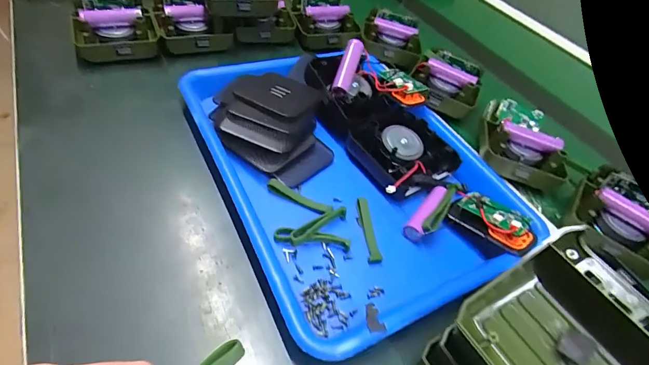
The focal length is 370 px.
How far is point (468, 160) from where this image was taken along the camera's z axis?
378 millimetres

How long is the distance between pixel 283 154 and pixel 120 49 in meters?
0.251

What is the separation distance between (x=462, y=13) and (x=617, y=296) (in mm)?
1325

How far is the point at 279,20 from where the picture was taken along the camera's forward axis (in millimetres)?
531

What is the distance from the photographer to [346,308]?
280 millimetres

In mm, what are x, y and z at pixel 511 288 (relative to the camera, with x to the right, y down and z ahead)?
(107, 61, 213)

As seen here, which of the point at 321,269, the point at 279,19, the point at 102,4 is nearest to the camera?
the point at 321,269

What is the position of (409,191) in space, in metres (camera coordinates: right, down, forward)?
(0.083, 0.008, 0.363)

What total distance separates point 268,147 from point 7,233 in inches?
54.63

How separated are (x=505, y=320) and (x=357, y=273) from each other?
0.117m

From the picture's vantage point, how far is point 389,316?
0.259 meters

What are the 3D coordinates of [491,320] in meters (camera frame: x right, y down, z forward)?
(0.098, 0.081, 0.217)

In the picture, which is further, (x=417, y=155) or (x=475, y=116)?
(x=475, y=116)

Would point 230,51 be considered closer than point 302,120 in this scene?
No

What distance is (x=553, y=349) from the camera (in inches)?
8.03

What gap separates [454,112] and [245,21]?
11.50 inches

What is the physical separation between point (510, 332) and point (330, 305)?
4.79 inches

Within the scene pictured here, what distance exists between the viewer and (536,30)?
80.5 centimetres

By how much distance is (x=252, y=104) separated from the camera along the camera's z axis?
0.359m

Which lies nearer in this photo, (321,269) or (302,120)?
(321,269)

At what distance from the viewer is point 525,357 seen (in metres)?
0.207

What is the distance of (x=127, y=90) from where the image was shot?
1.324 ft

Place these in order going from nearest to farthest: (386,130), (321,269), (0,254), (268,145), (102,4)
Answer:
1. (321,269)
2. (268,145)
3. (386,130)
4. (102,4)
5. (0,254)
